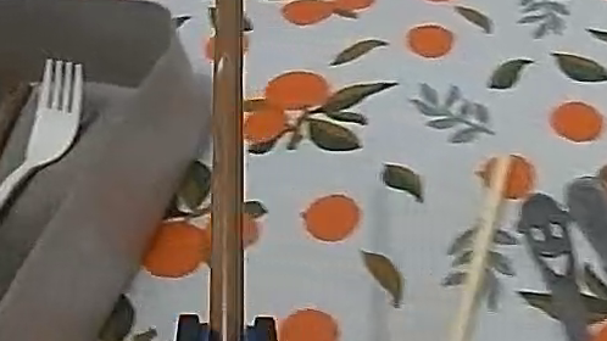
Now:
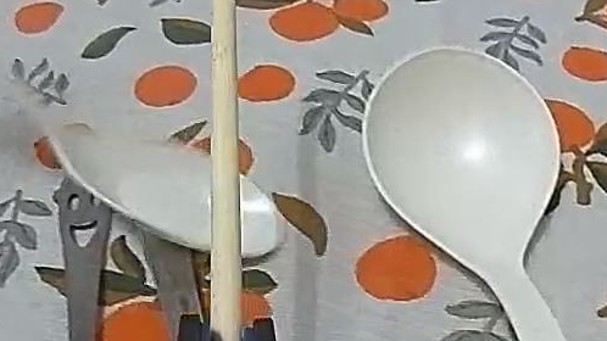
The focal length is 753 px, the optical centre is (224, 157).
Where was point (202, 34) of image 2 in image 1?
[596, 72]
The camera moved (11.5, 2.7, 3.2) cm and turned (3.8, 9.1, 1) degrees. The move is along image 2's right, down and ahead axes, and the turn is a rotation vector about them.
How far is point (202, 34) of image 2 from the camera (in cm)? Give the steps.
Same point in image 1: (596, 72)
Lens distortion: too large to triangulate
Depth ≈ 27.7 cm
